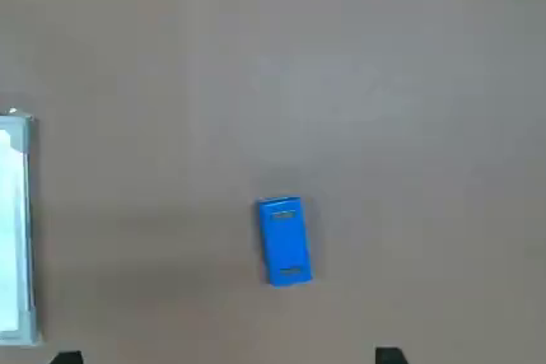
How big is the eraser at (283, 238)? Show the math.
True size ≈ 11.3 cm
Endpoints: (278, 197), (289, 285)
Size in pixels = √((289 − 278)² + (285 − 197)²) = 89 px
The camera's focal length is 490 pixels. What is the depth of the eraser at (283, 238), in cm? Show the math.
Depth = focal length × true size / size in pixels = 490 × 11.3 / 89 = 62.2 cm
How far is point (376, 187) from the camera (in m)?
0.651
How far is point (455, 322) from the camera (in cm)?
66.9
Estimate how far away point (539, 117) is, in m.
0.652
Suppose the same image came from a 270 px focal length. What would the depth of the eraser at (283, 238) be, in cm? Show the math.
Depth = focal length × true size / size in pixels = 270 × 11.3 / 89 = 34.3 cm
